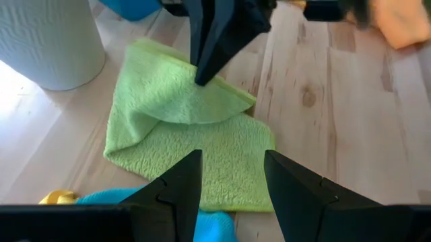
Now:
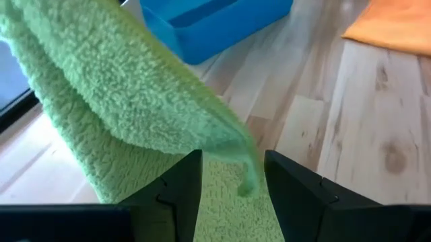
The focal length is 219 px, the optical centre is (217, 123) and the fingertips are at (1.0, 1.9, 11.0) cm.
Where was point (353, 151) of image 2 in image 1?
[281, 94]
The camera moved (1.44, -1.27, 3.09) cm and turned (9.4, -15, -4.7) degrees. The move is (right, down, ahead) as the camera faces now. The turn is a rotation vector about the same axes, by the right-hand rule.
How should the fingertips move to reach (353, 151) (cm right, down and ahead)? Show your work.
Match in image 1: (281, 94)
Lens distortion: small
Corrected for the turn = (281, 94) rotated by (-9.4, 15, 4.7) degrees = (350, 137)
Disparity in y = 137 - 151 = -14 px
Pixels from centre = 137 - 123 = 14 px
Depth = (focal length * move down - pixels from centre * move ahead) / disparity = (219 * (-1.27) - 14 * 3.09) / (-14) = (-278.13 - 43.26) / (-14) = -321.39 / (-14) = 23.0 cm
Right of the camera: about 14.6 cm
Down from the camera: about 3.0 cm
Offset = (right, down, depth) - fingertips = (14.6, 3.0, 23.0) - (1.0, 1.9, 11.0) = (13.6, 1.1, 12.0) cm
If I closed now, would that point be between the fingertips? no
